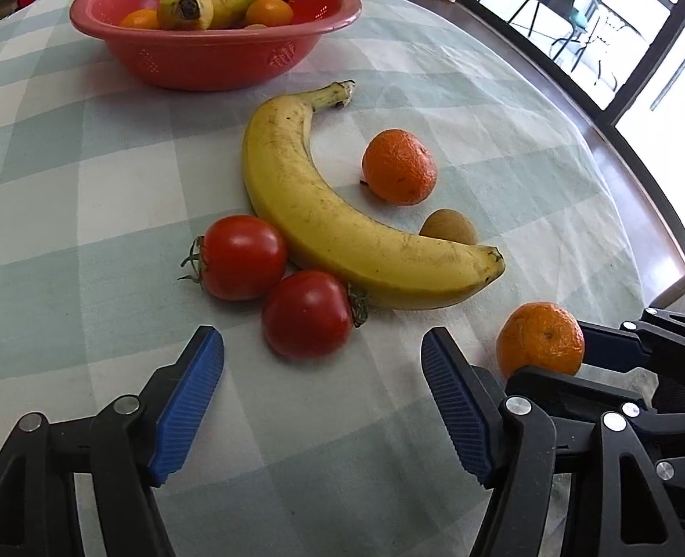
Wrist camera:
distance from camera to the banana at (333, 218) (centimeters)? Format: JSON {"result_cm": 13.3}
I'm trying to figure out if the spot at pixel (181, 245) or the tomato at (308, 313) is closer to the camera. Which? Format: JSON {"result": "tomato at (308, 313)"}
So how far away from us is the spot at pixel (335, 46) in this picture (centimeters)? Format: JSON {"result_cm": 25.0}
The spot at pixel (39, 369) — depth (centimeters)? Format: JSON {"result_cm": 9.8}
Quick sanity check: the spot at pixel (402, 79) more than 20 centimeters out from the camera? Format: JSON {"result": true}
